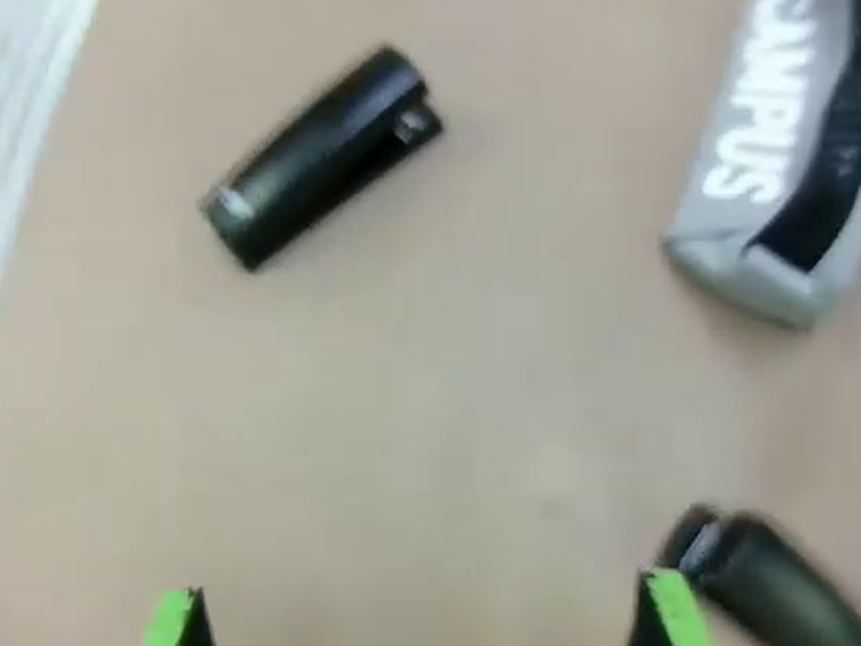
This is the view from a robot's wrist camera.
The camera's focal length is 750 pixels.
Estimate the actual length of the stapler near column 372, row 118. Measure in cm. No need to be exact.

Best guess, 11 centimeters.

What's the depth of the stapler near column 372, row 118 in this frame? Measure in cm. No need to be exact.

Looks like 31 centimeters.

